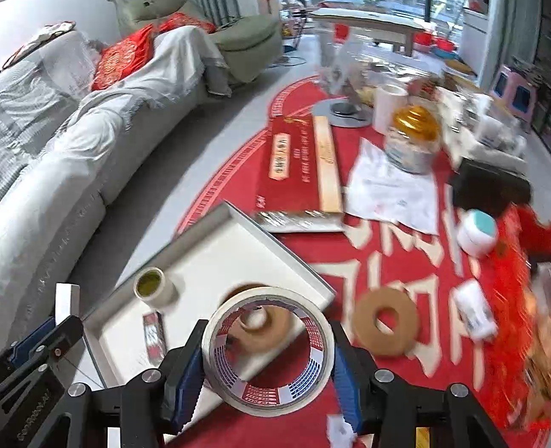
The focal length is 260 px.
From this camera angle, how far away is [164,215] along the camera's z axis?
102.4 cm

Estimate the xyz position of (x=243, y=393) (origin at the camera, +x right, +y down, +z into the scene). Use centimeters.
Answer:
(-1.3, 6.7, 8.9)

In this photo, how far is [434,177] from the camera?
41.4cm

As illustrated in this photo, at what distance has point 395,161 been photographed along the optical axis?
1.397 feet

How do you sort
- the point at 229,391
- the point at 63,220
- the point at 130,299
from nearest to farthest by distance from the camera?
the point at 229,391, the point at 130,299, the point at 63,220

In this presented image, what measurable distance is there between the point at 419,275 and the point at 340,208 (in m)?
0.14

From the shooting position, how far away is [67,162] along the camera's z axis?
2.205 feet

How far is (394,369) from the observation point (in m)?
0.24

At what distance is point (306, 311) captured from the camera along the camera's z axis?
0.10 metres

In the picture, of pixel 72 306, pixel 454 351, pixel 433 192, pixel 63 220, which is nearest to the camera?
pixel 72 306

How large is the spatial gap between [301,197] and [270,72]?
1995 millimetres

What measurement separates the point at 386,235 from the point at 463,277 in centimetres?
13.1

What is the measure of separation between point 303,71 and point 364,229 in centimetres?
201.6

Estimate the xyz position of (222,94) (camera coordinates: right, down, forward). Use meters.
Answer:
(-0.306, -0.785, 1.425)

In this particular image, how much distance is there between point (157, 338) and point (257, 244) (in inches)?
7.19

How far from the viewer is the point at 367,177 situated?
41.3 centimetres

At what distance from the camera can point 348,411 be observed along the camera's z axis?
0.214ft

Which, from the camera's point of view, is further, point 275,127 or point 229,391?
point 275,127

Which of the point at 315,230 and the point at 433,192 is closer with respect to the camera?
the point at 315,230

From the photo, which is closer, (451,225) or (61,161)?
(451,225)

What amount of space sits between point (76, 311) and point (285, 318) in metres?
0.22

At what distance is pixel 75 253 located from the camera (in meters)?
0.74

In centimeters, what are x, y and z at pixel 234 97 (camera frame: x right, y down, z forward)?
(-27.2, -88.3, 165.6)
